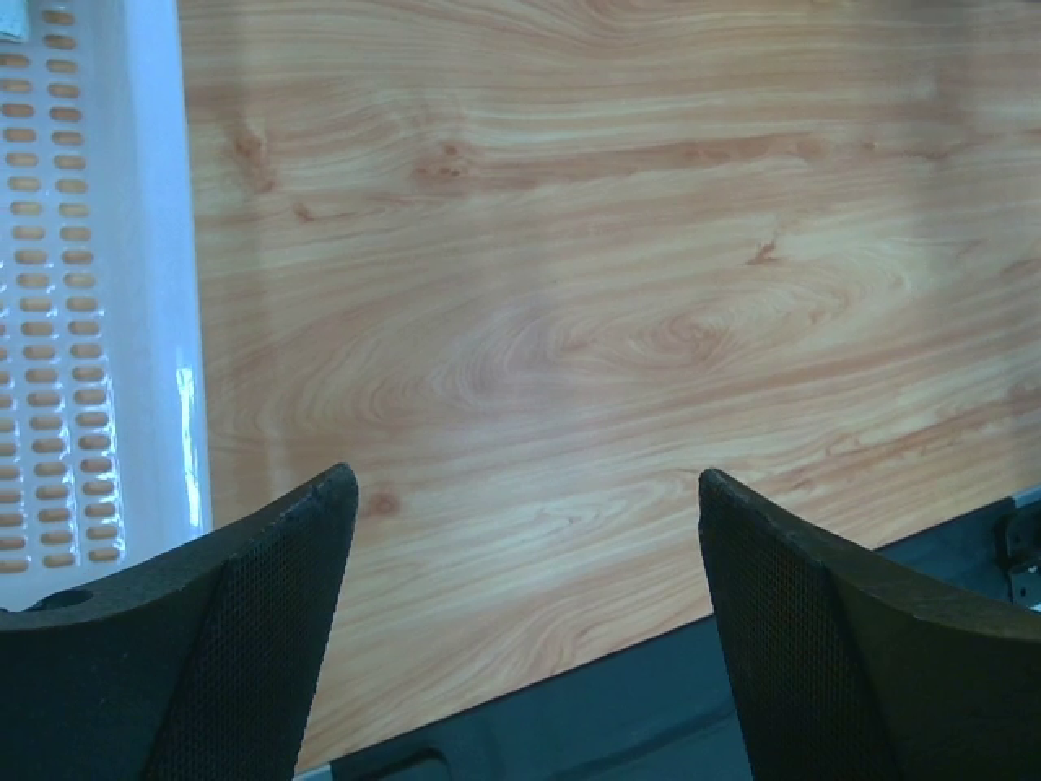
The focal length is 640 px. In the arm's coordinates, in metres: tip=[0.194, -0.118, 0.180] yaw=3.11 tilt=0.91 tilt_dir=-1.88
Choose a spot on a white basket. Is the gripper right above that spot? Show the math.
White basket: at (103, 427)
Going straight down, the gripper lands at: (411, 435)
Error right in the image ≈ -0.129 m
Error up in the image ≈ 0.005 m
Image right, in the arm's axes = (cos(yaw), sin(yaw)) = (cos(3.11), sin(3.11)) = (-1.000, 0.032)
Image up, in the arm's axes = (-sin(yaw), cos(yaw)) = (-0.032, -1.000)
Move = error right × image right + error up × image up = -0.129 × (-1.000, 0.032) + 0.005 × (-0.032, -1.000) = (0.129, -0.009) m
Target = tip + move = (0.194, -0.118) + (0.129, -0.009) = (0.323, -0.127) m
Distance to move = √(0.129² + (-0.009)²) = 0.129 m
Lined up (within 0.02 m)? 0.129 ≥ 0.02, so no
